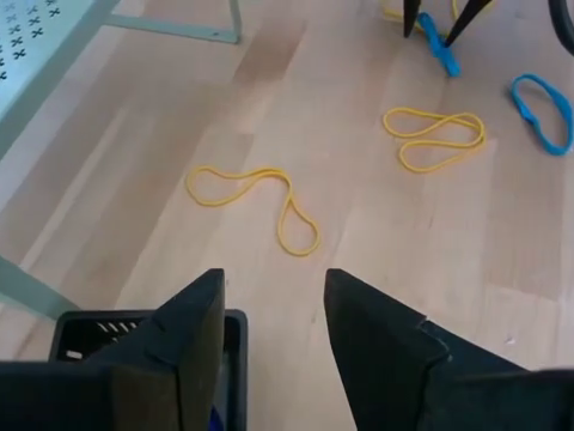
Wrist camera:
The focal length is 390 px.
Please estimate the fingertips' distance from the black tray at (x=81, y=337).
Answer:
About 6.7 in.
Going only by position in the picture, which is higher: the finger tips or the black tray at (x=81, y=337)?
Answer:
The finger tips.
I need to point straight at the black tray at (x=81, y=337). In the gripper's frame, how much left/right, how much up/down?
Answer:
Left: 4.1 in; down: 3.6 in.
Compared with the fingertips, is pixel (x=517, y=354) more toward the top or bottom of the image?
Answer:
Bottom.
